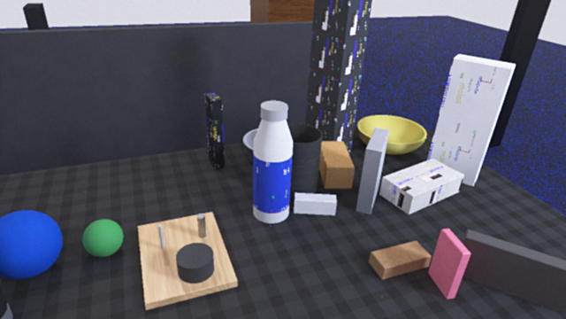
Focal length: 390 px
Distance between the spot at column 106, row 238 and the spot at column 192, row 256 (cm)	9.4 cm
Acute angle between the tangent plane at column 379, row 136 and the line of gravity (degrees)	90 degrees
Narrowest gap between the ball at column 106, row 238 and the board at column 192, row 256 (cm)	1.7 cm
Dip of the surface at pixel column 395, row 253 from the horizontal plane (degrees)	0 degrees
